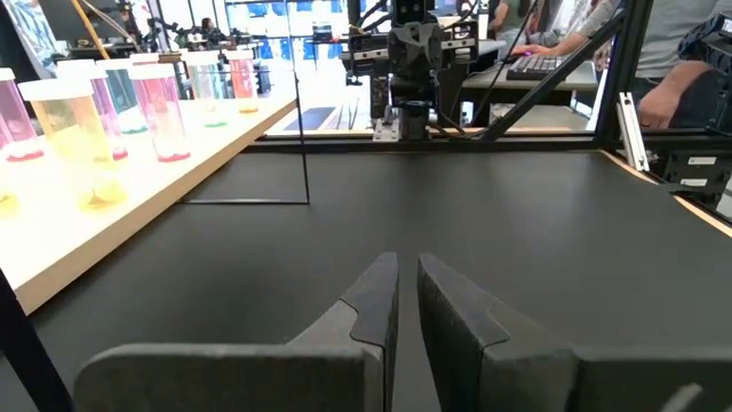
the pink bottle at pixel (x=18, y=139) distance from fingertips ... 32.5cm
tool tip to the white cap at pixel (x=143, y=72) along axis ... 15.3cm
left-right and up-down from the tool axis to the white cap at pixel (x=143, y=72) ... 15.5cm to the left and 5.8cm up
